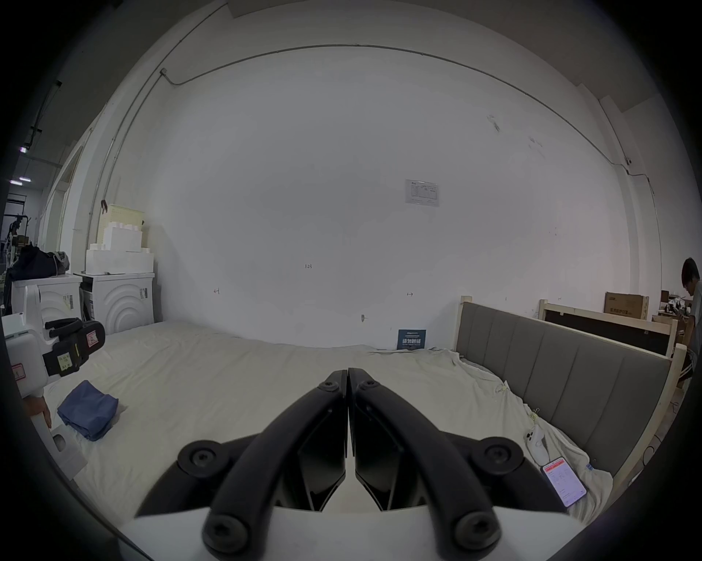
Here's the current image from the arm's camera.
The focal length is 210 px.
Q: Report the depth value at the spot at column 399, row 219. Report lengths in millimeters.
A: 1190 mm.
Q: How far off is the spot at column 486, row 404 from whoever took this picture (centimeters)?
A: 51.9 cm.
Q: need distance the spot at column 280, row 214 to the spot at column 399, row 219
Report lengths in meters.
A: 0.728 m.
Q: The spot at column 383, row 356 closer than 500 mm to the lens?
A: No.
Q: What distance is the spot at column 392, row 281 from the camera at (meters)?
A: 1.202 m.
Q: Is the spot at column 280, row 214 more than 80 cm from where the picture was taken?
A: Yes.
